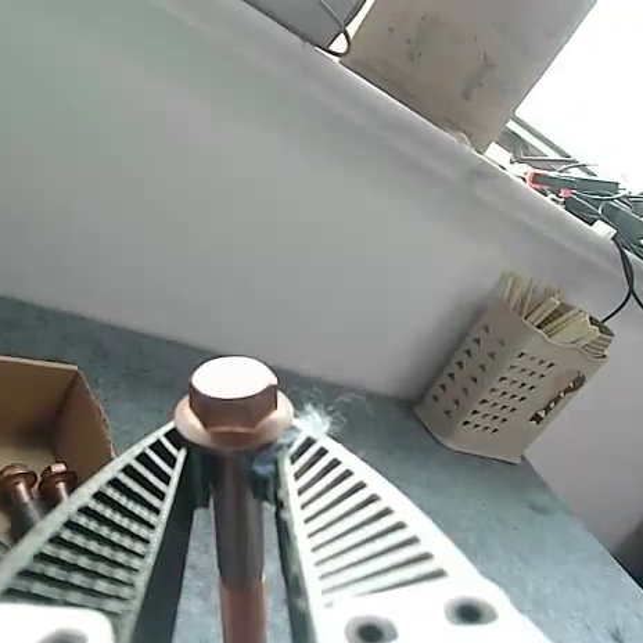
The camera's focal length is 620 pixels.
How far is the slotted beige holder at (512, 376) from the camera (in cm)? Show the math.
True size ≈ 15.1 cm
Edge pixels: (460, 451), (545, 336)
Apparent size = sqrt((545 - 460)^2 + (451 - 336)^2) = 143 px
Depth = focal length * true size / apparent size = 620 * 15.1 / 143 = 65.5 cm
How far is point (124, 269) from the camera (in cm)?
50.1
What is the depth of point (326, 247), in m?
0.55
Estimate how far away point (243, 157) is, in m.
0.47
